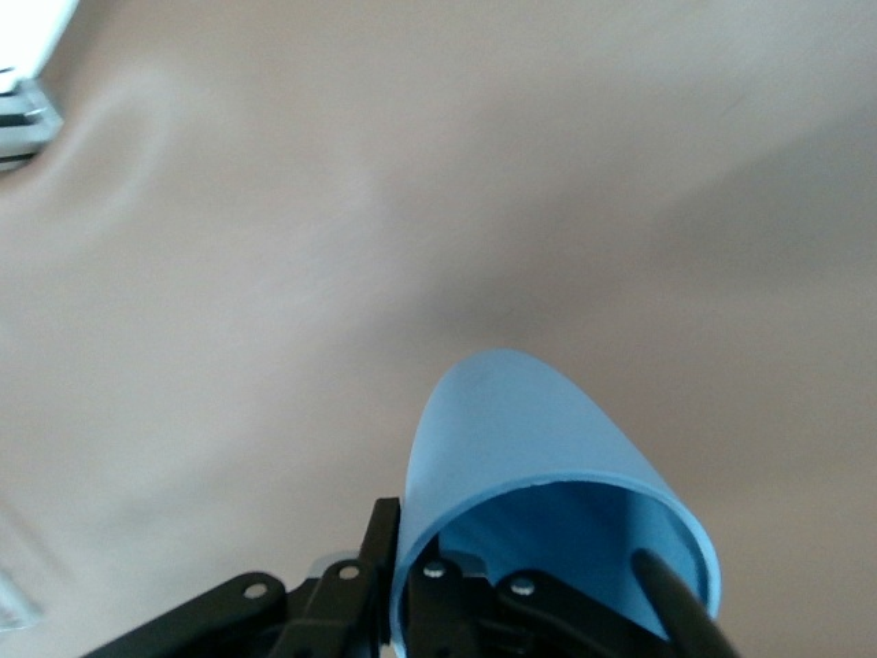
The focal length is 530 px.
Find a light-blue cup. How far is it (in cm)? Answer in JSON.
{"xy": [525, 480], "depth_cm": 11.3}
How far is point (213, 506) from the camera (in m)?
0.558
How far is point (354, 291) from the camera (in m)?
0.382
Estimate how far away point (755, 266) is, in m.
0.283
